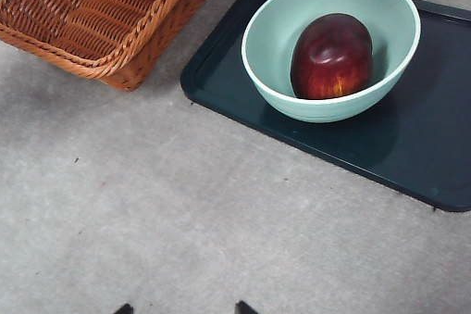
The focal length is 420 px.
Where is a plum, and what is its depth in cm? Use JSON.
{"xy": [332, 57], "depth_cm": 29.1}
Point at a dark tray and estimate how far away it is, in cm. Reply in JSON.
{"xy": [401, 148], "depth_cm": 30.7}
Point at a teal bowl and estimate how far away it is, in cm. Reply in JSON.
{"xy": [272, 46], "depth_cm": 34.5}
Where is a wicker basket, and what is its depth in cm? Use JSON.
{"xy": [102, 32], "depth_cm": 44.7}
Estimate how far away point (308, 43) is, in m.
0.304
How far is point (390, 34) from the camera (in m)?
0.311
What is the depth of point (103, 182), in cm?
38.0
